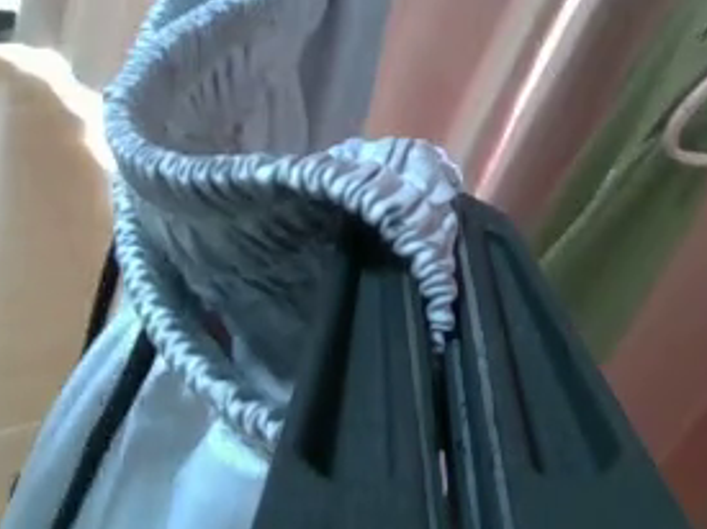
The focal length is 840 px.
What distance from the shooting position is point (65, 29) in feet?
4.44

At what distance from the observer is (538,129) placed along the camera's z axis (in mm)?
730

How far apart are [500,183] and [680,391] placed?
0.24 m

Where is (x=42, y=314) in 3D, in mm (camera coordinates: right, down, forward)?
(-460, 74, 1244)

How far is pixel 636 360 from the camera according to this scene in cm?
74.2

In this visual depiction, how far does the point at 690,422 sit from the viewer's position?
2.348 feet

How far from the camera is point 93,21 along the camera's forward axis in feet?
4.19

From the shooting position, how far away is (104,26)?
125.2cm

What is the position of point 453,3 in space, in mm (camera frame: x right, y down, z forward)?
(91, -237, 754)

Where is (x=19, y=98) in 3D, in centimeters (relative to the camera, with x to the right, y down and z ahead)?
(-63.0, -31.3, 157.6)

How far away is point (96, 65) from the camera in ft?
4.34

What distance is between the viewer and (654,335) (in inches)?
28.28

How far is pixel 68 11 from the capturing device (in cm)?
132.8
